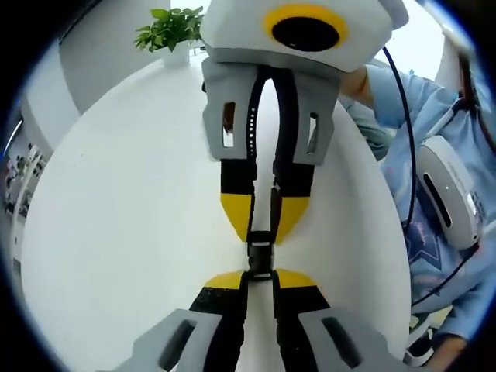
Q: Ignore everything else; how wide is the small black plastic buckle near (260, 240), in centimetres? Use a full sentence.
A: The breadth of the small black plastic buckle near (260, 240) is about 2 cm.
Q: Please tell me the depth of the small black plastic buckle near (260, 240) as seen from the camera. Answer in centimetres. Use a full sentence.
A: Seen from the camera, the small black plastic buckle near (260, 240) lies at a depth of 13 cm.
